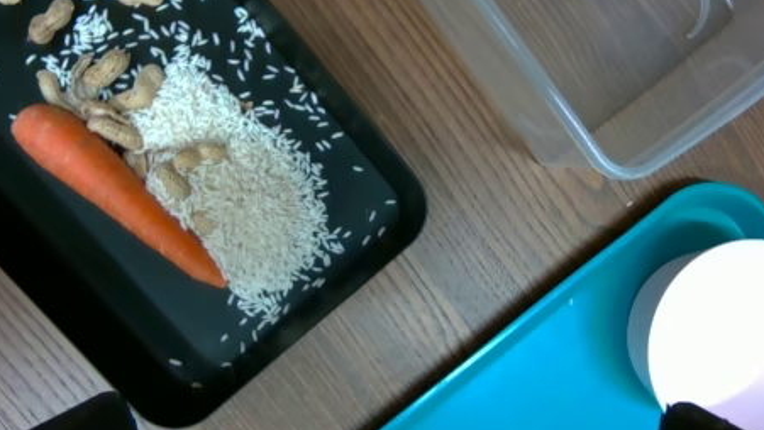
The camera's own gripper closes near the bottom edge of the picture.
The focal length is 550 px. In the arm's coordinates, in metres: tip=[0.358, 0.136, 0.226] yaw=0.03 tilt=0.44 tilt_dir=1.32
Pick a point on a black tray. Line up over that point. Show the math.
Black tray: pixel (70, 256)
Where the gripper would land: (346, 275)
Offset right in the picture ≈ -0.154 m
Offset up in the picture ≈ 0.011 m
Picture right, in the arm's axes = (cos(yaw), sin(yaw)) = (cos(0.03), sin(0.03)) = (1.000, 0.030)
Picture up, in the arm's axes = (-sin(yaw), cos(yaw)) = (-0.030, 1.000)
Move = offset right × picture right + offset up × picture up = -0.154 × (1.000, 0.030) + 0.011 × (-0.030, 1.000) = (-0.154, 0.006) m
Goal = tip + move = (0.358, 0.136) + (-0.154, 0.006) = (0.204, 0.142) m
Length of the move = √((-0.154)² + 0.006²) = 0.154 m
Lined up already (within 0.02 m)? 0.154 ≥ 0.02, so no
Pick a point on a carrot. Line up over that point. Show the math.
Carrot: pixel (66, 149)
Where the gripper would land: (346, 275)
Offset right in the picture ≈ -0.144 m
Offset up in the picture ≈ 0.067 m
Picture right, in the arm's axes = (cos(yaw), sin(yaw)) = (cos(0.03), sin(0.03)) = (1.000, 0.030)
Picture up, in the arm's axes = (-sin(yaw), cos(yaw)) = (-0.030, 1.000)
Move = offset right × picture right + offset up × picture up = -0.144 × (1.000, 0.030) + 0.067 × (-0.030, 1.000) = (-0.146, 0.063) m
Goal = tip + move = (0.358, 0.136) + (-0.146, 0.063) = (0.212, 0.199) m
Length of the move = √((-0.146)² + 0.063²) = 0.159 m
Lined up already (within 0.02 m)? 0.159 ≥ 0.02, so no
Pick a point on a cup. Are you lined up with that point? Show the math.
Cup: pixel (737, 330)
Where the gripper would land: (346, 275)
Offset right in the picture ≈ 0.237 m
Offset up in the picture ≈ -0.034 m
Picture right, in the arm's axes = (cos(yaw), sin(yaw)) = (cos(0.03), sin(0.03)) = (1.000, 0.030)
Picture up, in the arm's axes = (-sin(yaw), cos(yaw)) = (-0.030, 1.000)
Move = offset right × picture right + offset up × picture up = 0.237 × (1.000, 0.030) + (-0.034) × (-0.030, 1.000) = (0.238, -0.027) m
Goal = tip + move = (0.358, 0.136) + (0.238, -0.027) = (0.596, 0.109) m
Length of the move = √(0.238² + (-0.027)²) = 0.240 m
Lined up (within 0.02 m)? 0.240 ≥ 0.02, so no
